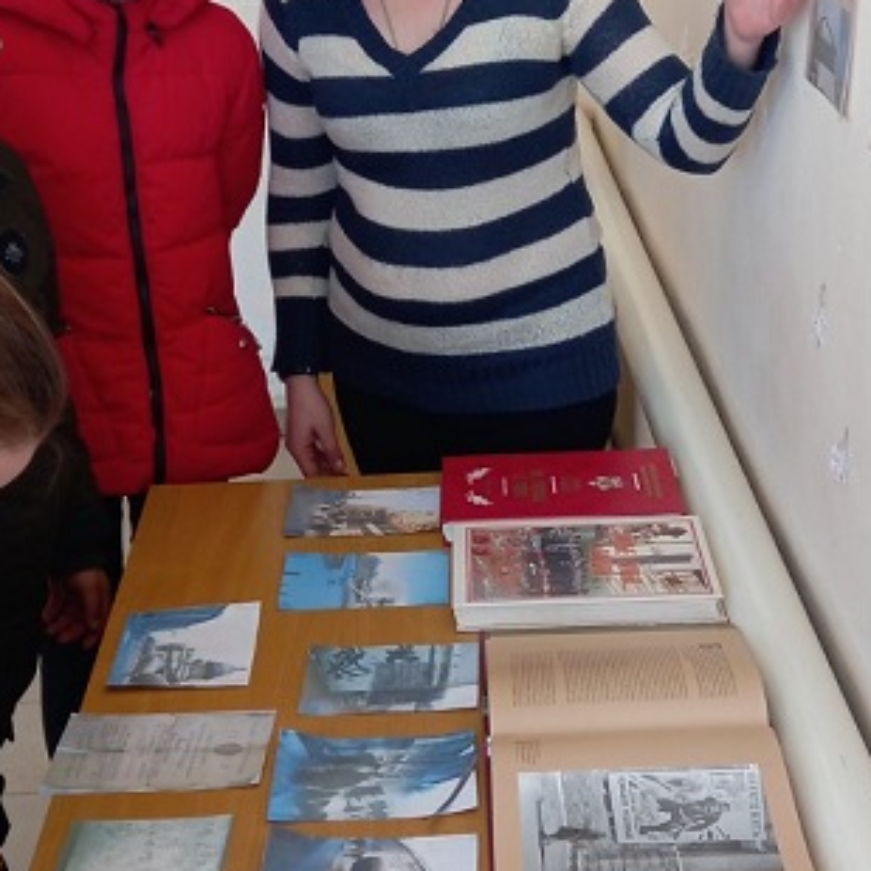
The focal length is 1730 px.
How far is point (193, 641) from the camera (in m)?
1.55
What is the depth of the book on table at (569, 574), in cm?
160.5
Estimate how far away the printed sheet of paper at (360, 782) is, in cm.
134.6
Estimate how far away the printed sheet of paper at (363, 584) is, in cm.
166.9
